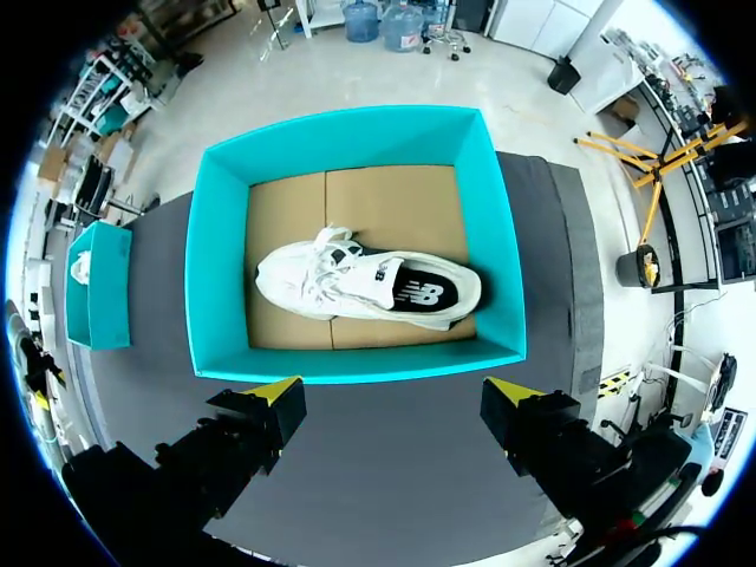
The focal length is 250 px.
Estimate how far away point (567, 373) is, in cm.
35.9
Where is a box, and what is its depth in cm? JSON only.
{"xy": [379, 136], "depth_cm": 28.3}
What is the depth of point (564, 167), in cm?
38.1
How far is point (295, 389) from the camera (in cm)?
9.7
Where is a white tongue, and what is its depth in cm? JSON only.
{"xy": [371, 278], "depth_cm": 24.5}
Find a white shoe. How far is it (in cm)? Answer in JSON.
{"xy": [324, 278], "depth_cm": 26.9}
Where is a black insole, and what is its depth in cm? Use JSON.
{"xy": [421, 292], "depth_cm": 31.2}
